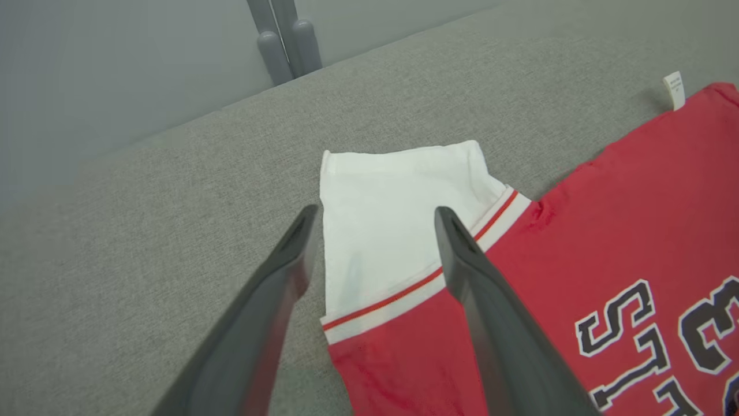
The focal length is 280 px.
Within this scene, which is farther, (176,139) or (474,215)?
(176,139)

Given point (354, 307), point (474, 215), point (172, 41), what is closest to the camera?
point (354, 307)

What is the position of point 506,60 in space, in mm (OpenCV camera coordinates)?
(141, -141, 282)

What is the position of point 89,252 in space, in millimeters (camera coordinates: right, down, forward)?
(-207, 40, 201)

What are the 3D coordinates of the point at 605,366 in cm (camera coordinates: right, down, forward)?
(14.3, 10.1, 16.2)

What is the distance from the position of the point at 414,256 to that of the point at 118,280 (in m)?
0.206

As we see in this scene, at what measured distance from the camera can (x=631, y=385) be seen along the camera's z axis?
0.158 meters

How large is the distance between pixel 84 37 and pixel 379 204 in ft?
1.585

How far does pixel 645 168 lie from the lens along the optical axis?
0.721 feet

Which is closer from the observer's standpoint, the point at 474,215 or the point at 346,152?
the point at 474,215

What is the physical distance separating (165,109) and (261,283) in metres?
0.586

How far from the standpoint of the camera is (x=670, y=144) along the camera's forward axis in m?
0.229

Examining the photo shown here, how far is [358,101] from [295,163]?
0.085 metres

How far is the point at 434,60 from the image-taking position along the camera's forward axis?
0.287 metres

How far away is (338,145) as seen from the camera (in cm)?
23.6

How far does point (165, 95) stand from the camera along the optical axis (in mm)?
487

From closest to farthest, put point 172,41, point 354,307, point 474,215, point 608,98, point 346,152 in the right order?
point 354,307 < point 474,215 < point 346,152 < point 608,98 < point 172,41

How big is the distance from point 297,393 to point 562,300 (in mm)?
174

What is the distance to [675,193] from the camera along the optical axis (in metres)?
0.212

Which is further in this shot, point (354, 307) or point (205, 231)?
point (205, 231)

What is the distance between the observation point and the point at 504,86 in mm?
263

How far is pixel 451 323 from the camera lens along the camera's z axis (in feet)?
0.567

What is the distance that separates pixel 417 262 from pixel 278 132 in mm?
162
